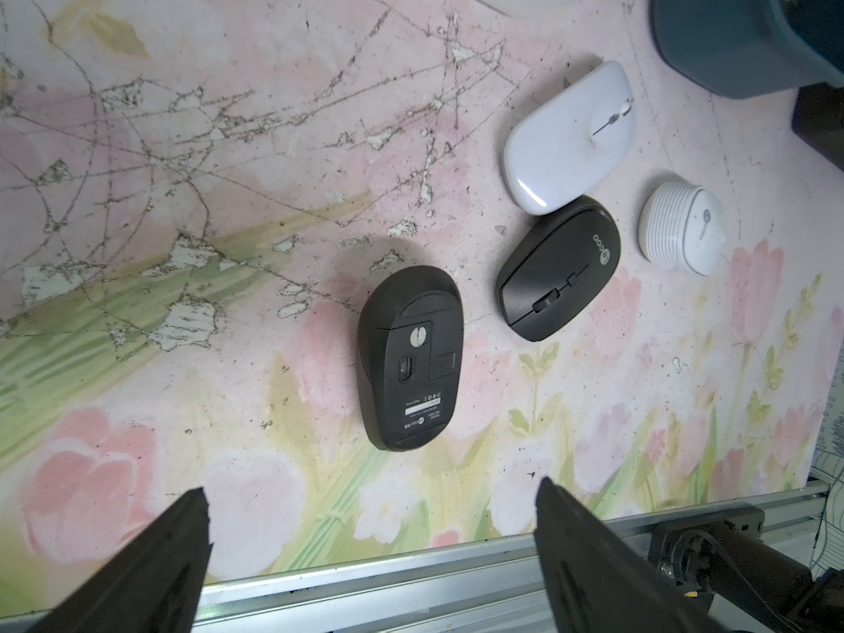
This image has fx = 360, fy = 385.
**Is the list [the white mouse at [566, 146], the logo-up black mouse at [411, 317]] already sorted by image x from smallest to largest, with x growing rightward?**
no

**To slide the white mouse at [566, 146] until it touches the logo-up black mouse at [411, 317], which way, right or left, must the white mouse at [566, 146] be pushed as seen in the image?**
left

